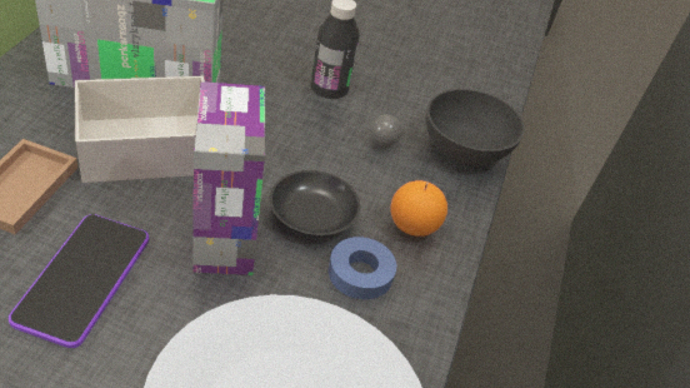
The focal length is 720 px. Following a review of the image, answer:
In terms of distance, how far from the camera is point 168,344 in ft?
2.08

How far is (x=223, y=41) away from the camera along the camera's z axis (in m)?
1.03

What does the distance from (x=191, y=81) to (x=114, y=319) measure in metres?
0.32

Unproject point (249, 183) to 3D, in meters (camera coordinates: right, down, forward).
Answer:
(-0.086, -0.009, 0.641)

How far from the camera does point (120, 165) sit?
0.79 meters

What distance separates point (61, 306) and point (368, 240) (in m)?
0.32

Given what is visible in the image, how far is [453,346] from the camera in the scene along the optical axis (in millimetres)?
710

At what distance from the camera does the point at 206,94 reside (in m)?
0.67

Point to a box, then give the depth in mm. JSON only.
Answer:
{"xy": [126, 20], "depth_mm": 835}

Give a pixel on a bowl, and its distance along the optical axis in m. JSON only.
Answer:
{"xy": [473, 127], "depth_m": 0.956}

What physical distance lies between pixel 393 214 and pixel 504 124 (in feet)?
0.77

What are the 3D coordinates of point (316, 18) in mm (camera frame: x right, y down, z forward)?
(-44, -267, 1111)

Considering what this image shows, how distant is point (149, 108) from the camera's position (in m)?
0.87

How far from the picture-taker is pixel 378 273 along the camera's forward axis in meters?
0.74

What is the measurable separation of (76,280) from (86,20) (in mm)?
330

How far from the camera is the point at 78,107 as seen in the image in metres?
0.79
